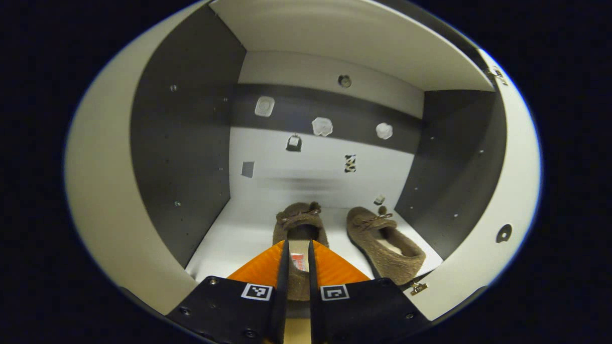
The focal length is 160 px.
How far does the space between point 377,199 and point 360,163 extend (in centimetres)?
15.1

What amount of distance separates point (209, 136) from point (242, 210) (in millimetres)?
212

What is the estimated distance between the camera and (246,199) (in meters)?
0.404

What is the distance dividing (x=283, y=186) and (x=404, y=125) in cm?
37.6

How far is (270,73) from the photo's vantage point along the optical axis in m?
0.286

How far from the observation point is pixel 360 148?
377 mm

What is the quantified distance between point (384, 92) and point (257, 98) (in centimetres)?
30.8

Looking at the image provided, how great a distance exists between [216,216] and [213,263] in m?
0.139

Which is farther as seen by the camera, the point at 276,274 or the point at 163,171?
the point at 163,171

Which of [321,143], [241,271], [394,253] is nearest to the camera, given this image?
[241,271]

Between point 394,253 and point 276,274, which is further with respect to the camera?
point 394,253

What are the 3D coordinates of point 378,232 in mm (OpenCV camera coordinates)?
(132, 123, 251)

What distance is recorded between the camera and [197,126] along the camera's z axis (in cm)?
18.5

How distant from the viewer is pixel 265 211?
1.217ft

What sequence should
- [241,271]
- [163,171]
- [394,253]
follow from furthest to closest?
[394,253] > [163,171] > [241,271]

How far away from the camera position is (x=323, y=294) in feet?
0.188

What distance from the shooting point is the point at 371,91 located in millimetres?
322

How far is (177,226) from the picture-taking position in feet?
0.498

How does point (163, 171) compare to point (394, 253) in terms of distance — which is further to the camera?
point (394, 253)

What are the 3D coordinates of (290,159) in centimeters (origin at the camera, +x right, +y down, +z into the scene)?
(-3.5, -3.3, 37.2)

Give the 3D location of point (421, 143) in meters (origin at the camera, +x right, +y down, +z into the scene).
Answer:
(0.329, -0.094, 0.365)

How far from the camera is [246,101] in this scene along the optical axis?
1.004 feet

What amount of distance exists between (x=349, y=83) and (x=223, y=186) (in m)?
0.400
